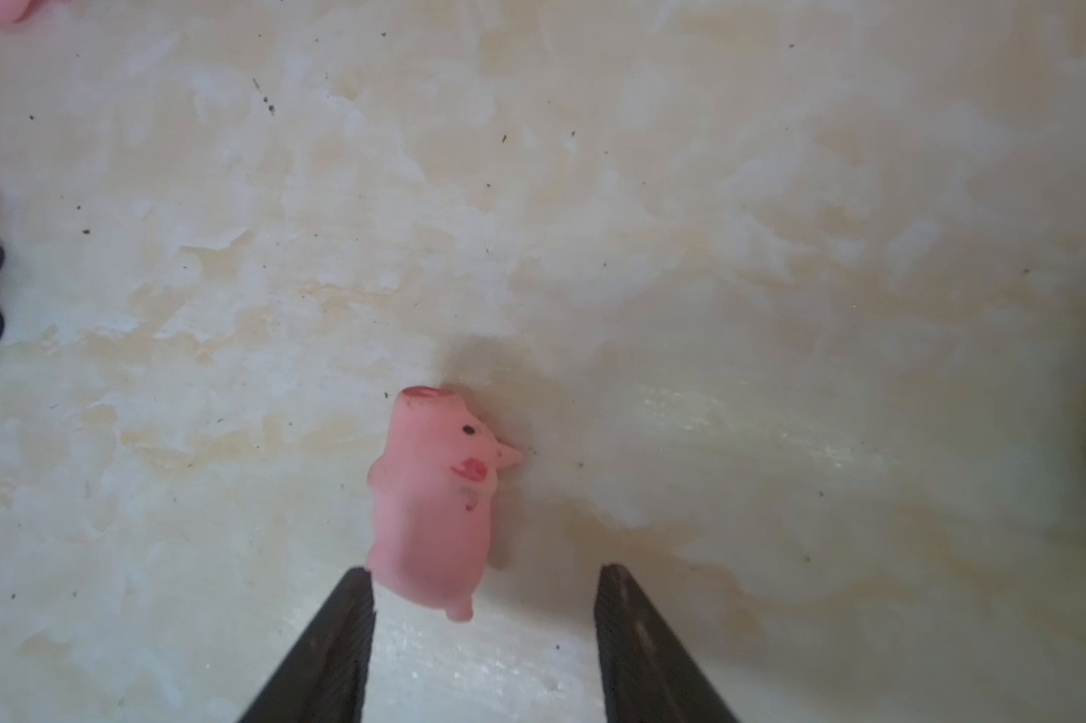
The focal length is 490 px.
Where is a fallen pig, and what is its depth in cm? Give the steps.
Pixel: (434, 502)
Opposite edges: (367, 479), (492, 518)
Span in the image = sqrt((492 - 367)^2 + (518 - 479)^2) = 131 px
Physical span: about 3.0 cm
Depth = focal length * physical span / span in the image = 490 * 3.0 / 131 = 11.2 cm
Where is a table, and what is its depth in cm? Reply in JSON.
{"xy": [763, 196], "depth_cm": 12.7}
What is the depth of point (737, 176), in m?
0.129
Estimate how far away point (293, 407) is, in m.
0.148
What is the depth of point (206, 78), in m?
0.168
